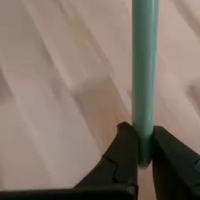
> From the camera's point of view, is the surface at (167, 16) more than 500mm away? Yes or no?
No
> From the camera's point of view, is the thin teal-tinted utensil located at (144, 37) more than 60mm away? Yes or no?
Yes
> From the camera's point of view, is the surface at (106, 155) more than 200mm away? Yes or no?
No
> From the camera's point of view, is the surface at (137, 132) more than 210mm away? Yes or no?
No
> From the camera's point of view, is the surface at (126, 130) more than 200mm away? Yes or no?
No
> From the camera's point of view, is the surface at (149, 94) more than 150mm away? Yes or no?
No
